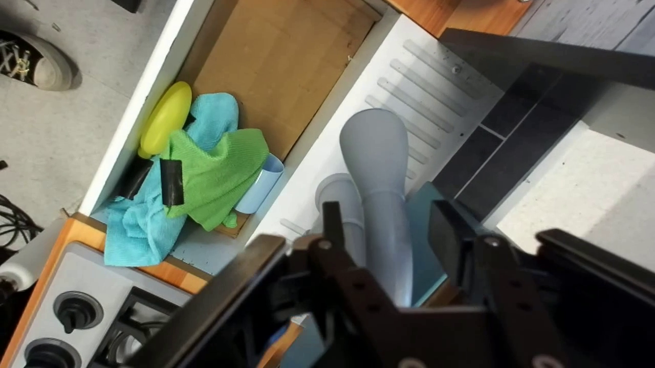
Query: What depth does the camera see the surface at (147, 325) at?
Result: 39.5 cm.
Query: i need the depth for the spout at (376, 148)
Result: 18.6 cm.
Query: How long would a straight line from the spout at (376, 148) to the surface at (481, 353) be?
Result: 11.9 cm.
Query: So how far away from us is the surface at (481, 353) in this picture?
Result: 8.2 cm.
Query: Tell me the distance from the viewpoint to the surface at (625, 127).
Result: 19.2 cm.
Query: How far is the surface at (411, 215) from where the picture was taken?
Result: 28.8 cm.
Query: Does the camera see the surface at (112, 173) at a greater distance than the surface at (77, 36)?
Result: No.
